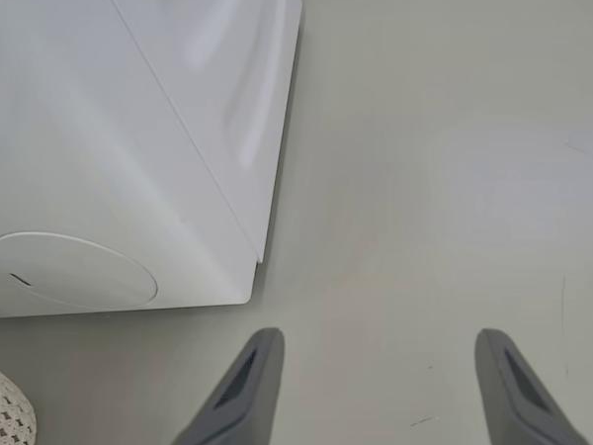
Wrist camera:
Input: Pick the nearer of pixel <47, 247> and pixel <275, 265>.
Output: pixel <47, 247>
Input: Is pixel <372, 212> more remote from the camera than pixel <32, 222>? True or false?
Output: true
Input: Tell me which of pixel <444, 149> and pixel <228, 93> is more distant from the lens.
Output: pixel <444, 149>
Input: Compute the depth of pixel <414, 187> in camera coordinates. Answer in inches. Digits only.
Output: 17.0
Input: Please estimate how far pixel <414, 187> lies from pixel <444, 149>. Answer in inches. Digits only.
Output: 2.1
